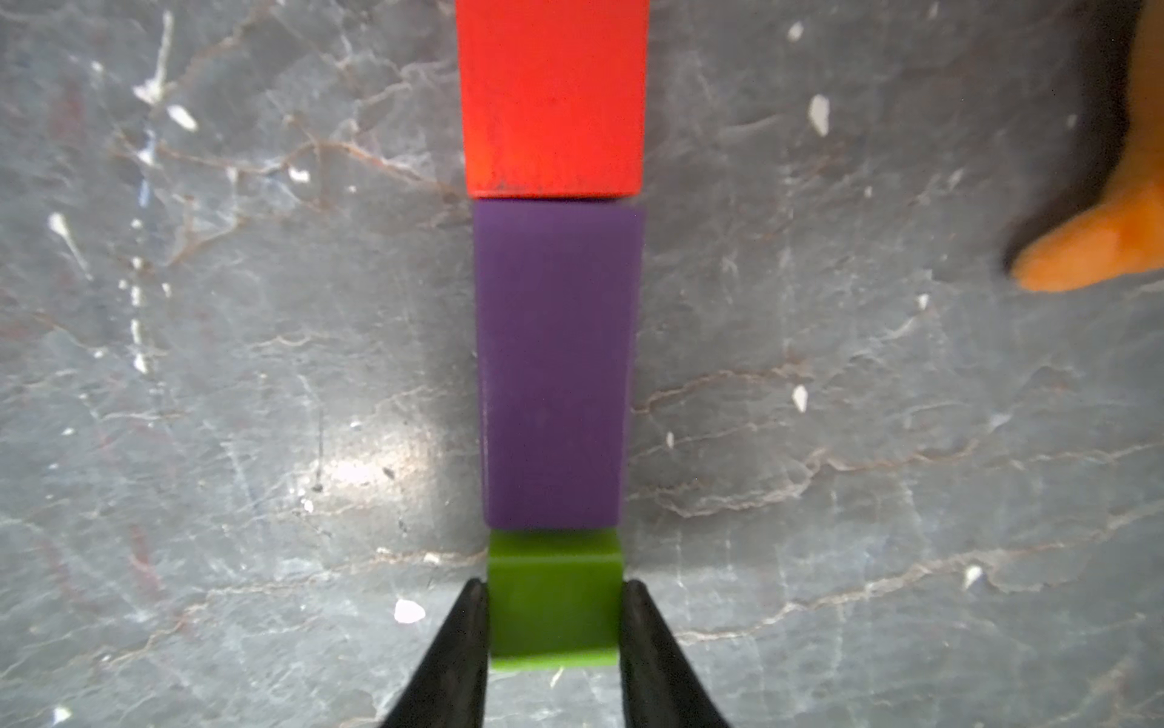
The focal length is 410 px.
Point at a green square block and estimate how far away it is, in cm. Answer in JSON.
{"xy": [553, 599], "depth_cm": 8.6}
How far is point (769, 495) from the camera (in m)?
0.105
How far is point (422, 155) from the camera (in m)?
0.079
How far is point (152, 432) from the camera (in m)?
0.090
